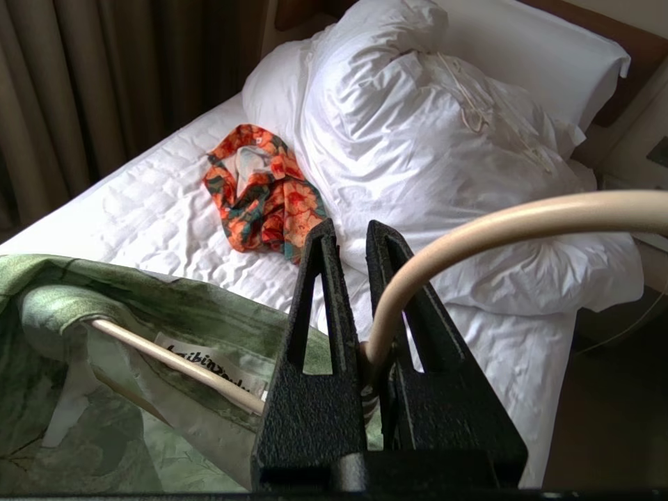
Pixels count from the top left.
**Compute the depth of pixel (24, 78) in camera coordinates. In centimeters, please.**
It's 142.3 cm away.

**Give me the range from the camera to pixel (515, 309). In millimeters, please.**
About 1059 mm.

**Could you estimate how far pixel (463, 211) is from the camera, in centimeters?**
It's roughly 98.3 cm from the lens.

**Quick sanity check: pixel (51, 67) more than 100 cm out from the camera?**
Yes

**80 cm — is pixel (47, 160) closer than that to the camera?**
No

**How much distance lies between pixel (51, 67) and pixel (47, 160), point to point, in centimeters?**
Roughly 33.1 cm.

